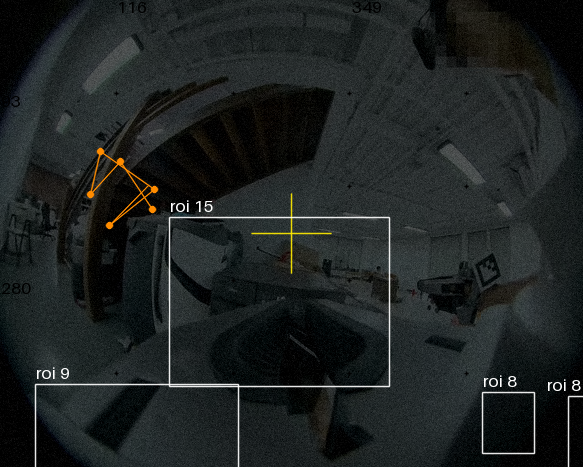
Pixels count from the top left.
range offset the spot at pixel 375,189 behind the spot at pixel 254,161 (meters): 1.02
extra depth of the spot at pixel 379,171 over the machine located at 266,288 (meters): 1.56
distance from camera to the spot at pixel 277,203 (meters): 2.00
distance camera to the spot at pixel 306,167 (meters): 2.07
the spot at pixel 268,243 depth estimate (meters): 1.96
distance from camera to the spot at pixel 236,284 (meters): 0.52
